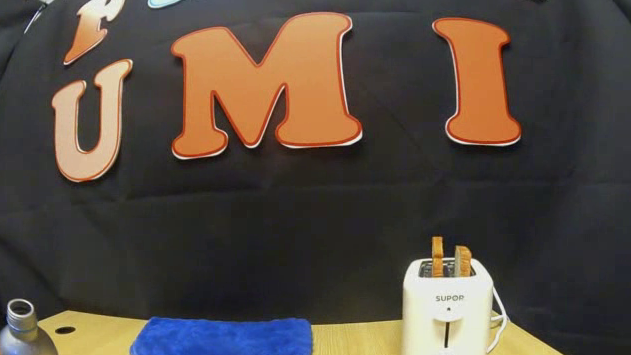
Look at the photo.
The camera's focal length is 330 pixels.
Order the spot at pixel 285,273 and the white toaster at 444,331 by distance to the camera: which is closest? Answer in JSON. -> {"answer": "white toaster at 444,331"}
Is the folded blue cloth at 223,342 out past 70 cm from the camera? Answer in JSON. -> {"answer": false}
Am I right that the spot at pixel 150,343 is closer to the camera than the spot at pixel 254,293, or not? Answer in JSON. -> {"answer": true}
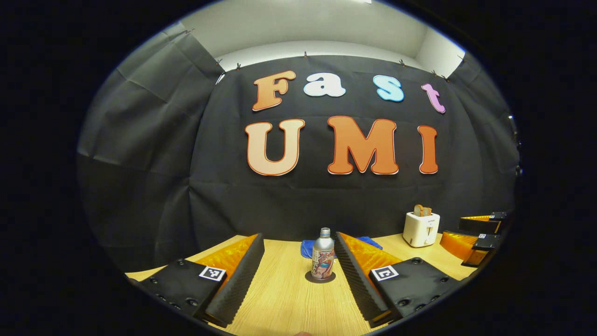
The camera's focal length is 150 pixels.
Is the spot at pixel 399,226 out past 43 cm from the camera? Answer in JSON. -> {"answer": true}
